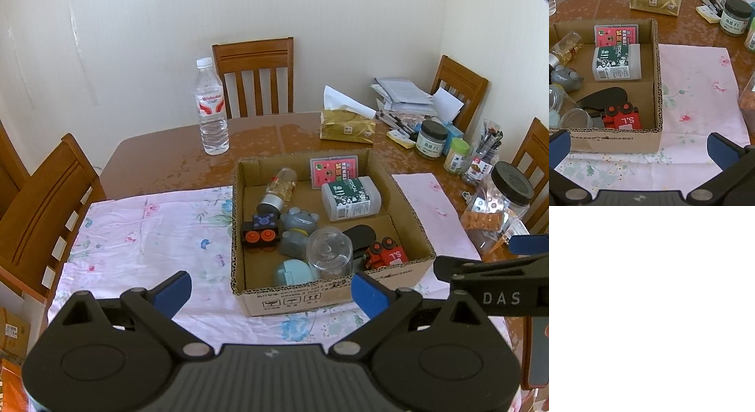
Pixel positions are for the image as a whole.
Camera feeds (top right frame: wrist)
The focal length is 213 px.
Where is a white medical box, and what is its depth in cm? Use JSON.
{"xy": [617, 62], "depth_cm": 35.0}
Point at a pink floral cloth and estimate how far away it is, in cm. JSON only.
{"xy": [704, 71], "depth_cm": 41.5}
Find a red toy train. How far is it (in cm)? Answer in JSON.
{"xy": [622, 118], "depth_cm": 29.0}
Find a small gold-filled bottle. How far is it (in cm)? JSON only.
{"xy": [563, 51], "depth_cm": 37.9}
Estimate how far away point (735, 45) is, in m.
0.473
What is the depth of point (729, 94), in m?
0.379
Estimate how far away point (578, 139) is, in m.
0.267
